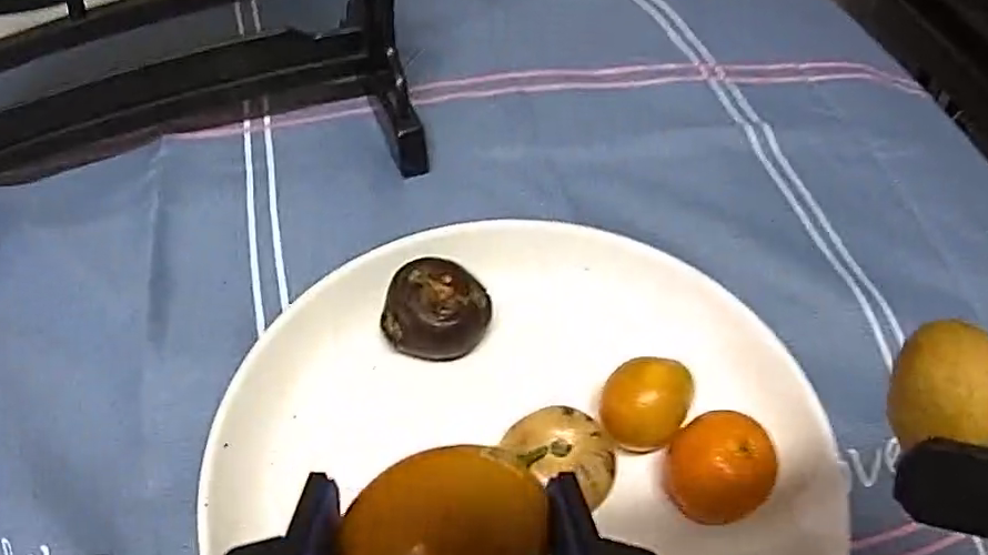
Picture this frame reflected across its horizontal center line. On which side of the dark fruit seen at x=435, y=309, left or right, does the speckled yellow fruit seen at x=953, y=379 land?
Right
Suppose each object is pasted where the other one was. Is the speckled yellow fruit seen at x=953, y=379 now to the left or right of the dark fruit seen at x=435, y=309?
Left
In standard image coordinates, where y grows downward, which of the orange fruit seen at x=718, y=474 or the speckled yellow fruit seen at x=953, y=379 has the larger y value?
The orange fruit
